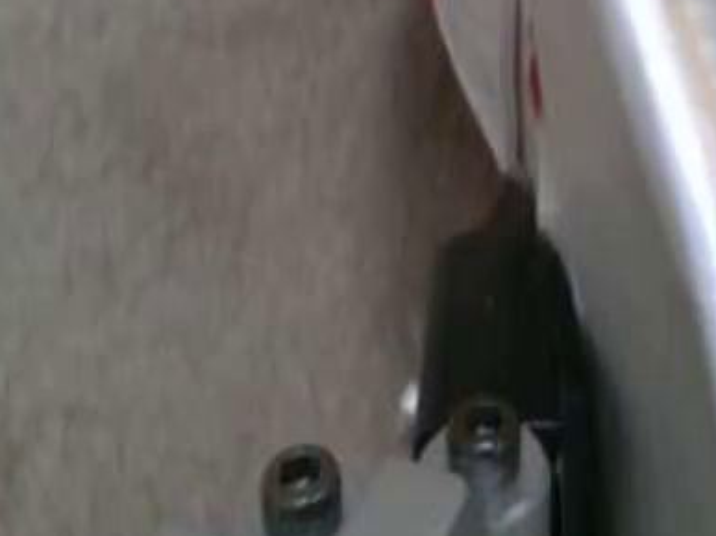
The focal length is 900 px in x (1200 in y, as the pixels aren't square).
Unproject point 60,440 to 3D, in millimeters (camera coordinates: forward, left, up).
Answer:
(138, 42, -19)

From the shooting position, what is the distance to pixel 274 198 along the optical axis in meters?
0.148

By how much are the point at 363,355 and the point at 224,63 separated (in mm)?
42

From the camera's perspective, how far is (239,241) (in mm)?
146

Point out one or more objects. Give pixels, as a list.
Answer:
- cup [703,169]

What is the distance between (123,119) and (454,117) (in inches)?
2.09

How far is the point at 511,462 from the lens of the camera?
94 millimetres

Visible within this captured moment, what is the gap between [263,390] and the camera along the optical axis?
14.3cm

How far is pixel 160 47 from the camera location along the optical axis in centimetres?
14.9

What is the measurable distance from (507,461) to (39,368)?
76 millimetres

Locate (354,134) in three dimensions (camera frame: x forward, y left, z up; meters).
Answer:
(0.151, 0.000, 0.017)

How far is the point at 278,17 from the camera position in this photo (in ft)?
0.500

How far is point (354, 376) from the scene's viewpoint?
145 millimetres

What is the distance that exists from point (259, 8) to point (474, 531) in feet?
0.286

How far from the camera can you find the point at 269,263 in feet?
0.479
